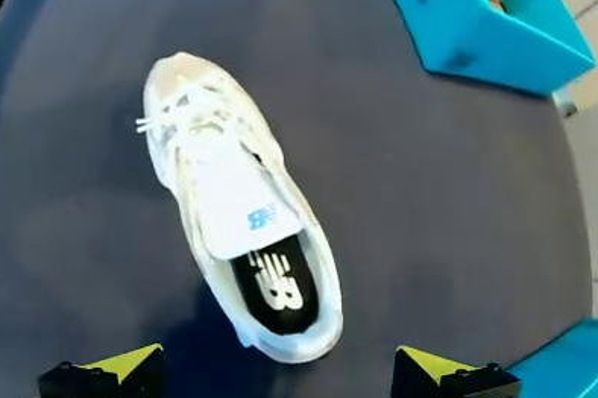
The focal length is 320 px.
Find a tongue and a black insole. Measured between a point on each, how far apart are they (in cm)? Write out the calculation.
Tongue: pixel (245, 217), depth: about 20.2 cm
Black insole: pixel (275, 278), depth: about 20.6 cm
Gap across the image: about 4.4 cm
Depth gap = 20.6 - 20.2 = 0.4 cm
Total distance = sqrt(gap across the image^2 + depth gap^2) = sqrt(4.4^2 + 0.4^2) = 4.4 cm
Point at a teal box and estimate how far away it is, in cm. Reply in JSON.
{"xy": [497, 47], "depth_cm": 27.6}
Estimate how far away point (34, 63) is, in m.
0.28
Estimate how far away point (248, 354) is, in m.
0.29
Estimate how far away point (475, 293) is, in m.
0.33
